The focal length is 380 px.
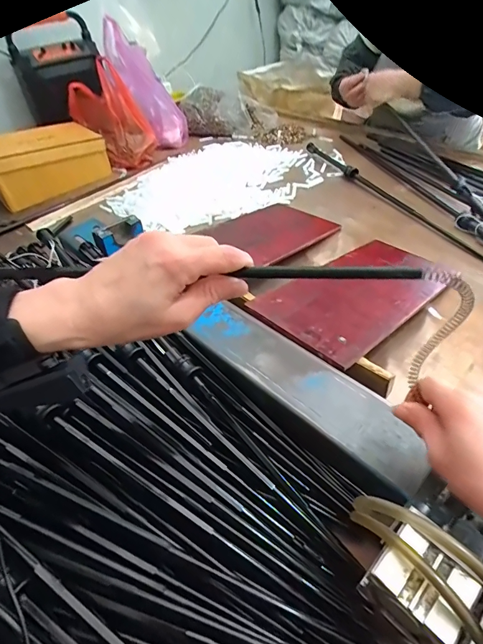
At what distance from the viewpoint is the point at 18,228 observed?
890 millimetres

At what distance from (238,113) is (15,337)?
110.0 cm

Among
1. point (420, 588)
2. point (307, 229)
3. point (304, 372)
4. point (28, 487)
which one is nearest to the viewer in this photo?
point (420, 588)

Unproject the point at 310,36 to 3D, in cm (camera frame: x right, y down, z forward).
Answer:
(27.3, -112.3, 149.4)

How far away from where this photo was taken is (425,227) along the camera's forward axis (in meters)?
0.768

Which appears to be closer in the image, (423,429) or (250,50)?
(423,429)

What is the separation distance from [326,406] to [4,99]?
4.217ft

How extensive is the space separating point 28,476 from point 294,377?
28.2 cm

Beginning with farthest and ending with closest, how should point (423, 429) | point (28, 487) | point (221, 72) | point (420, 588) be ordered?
point (221, 72), point (28, 487), point (423, 429), point (420, 588)

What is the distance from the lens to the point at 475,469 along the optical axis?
0.245 m

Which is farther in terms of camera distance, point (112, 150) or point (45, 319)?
point (112, 150)

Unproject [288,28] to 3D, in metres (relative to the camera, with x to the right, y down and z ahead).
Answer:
(0.201, -1.254, 1.626)

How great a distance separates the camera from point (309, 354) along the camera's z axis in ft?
1.498

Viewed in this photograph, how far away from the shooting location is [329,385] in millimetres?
421

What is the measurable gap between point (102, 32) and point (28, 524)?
1.103 meters

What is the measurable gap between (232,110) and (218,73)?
1.719 ft

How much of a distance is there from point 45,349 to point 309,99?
1.359 m

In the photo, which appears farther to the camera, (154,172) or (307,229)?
(154,172)

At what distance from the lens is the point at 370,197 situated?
0.846 metres

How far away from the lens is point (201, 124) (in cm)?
112.2

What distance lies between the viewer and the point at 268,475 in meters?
0.415

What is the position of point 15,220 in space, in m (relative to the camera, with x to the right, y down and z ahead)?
(-0.528, -0.237, 0.888)

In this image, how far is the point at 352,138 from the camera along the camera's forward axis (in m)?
1.053
